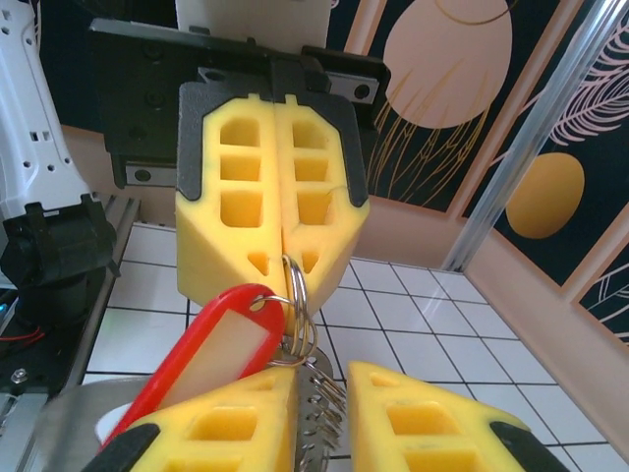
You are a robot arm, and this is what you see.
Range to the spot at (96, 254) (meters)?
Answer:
Around 0.387 m.
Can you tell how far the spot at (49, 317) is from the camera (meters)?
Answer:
0.404 m or so.
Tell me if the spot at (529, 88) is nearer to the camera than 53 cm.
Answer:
no
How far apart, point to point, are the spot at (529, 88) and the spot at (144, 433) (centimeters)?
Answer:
It's about 89.3 cm.
